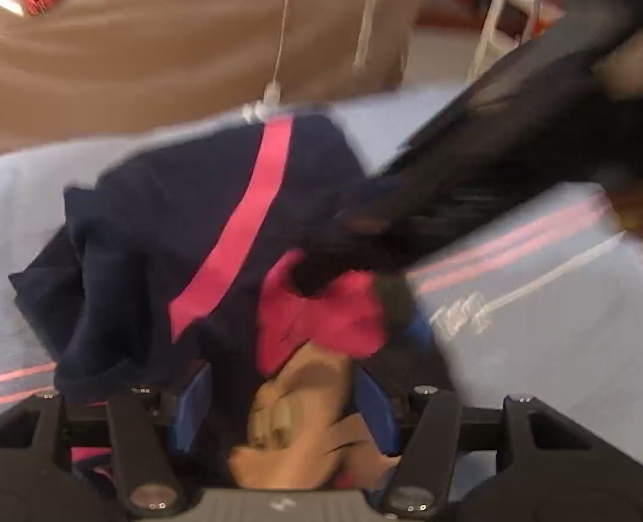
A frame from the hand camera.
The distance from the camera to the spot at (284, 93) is 113.9 centimetres.
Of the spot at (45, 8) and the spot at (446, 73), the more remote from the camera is the spot at (446, 73).
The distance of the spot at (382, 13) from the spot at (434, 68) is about 99.3 centimetres.
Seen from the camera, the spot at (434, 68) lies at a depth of 192.4 centimetres.
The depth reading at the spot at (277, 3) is 90.8 centimetres.
